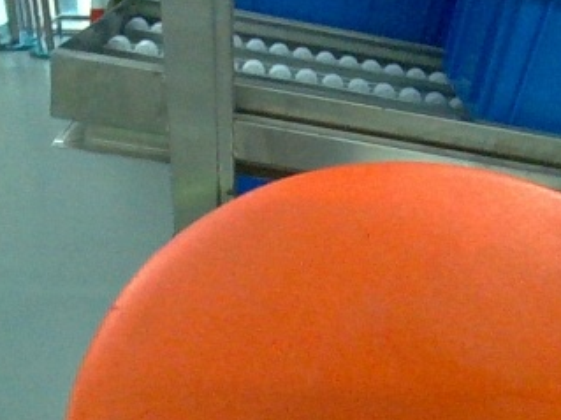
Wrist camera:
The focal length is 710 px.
| the spot at pixel [475, 81] distance from lens | 87.8 cm. |
| deeper object, the spot at pixel [482, 318] vs the spot at pixel [139, 101] | The spot at pixel [139, 101]. |
| depth of the spot at pixel [394, 238] | 7.9 cm. |
| true distance the spot at pixel [475, 81] to the spot at pixel [394, 238] | 84.3 cm. |
| the spot at pixel [493, 415] distance from lens | 6.6 cm. |
| camera depth of the spot at pixel [472, 248] | 7.8 cm. |
| dist the spot at pixel [493, 415] to the spot at pixel [472, 248] | 2.0 cm. |
| the spot at pixel [139, 101] distance from the spot at pixel [173, 350] | 71.8 cm. |
